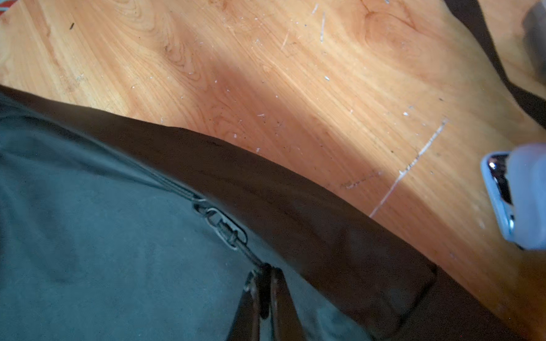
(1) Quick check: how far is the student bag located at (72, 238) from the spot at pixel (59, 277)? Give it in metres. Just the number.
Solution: 0.030
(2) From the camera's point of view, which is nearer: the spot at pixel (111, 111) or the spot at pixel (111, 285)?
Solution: spot at pixel (111, 285)
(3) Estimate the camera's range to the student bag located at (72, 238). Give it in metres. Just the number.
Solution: 0.161
